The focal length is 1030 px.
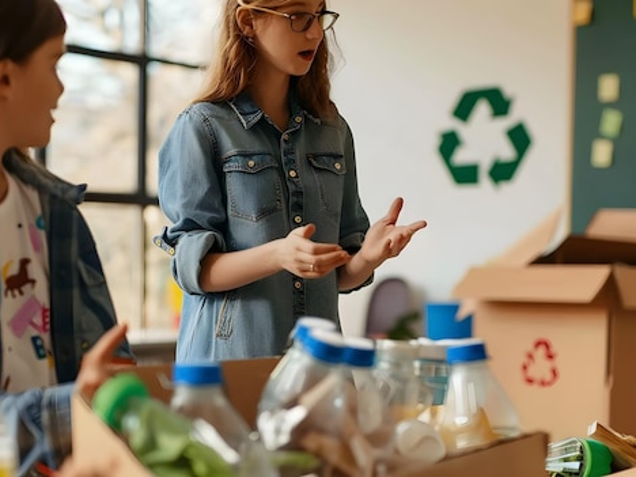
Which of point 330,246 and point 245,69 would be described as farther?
point 245,69

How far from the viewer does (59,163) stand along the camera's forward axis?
4070 mm

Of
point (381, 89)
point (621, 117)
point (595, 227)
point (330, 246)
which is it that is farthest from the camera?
point (381, 89)

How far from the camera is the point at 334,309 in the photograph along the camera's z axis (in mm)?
1755

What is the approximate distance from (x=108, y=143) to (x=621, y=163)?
6.67 ft

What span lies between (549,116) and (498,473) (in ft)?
10.3

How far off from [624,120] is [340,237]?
2180 millimetres

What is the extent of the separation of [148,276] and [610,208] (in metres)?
1.92

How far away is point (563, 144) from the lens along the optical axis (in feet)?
12.6

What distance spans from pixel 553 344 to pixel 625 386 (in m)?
0.19

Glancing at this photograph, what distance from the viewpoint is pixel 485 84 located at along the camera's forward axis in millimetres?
4072

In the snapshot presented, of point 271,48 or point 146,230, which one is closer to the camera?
point 271,48

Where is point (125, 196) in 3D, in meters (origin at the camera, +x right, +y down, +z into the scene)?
(-0.79, -0.17, 4.23)

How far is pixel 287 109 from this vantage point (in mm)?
1799

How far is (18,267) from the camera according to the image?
1.16 m

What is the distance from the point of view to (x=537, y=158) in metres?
3.91

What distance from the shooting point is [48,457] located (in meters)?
0.94

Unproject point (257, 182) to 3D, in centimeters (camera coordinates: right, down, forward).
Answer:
(-10, -9, 170)

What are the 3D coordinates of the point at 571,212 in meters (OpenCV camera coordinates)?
(0.95, -0.10, 3.84)

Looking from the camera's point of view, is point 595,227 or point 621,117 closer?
point 595,227

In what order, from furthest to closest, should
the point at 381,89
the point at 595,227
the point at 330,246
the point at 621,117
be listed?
the point at 381,89
the point at 621,117
the point at 595,227
the point at 330,246

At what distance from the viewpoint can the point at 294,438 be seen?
31.6 inches

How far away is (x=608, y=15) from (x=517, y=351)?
1748 millimetres
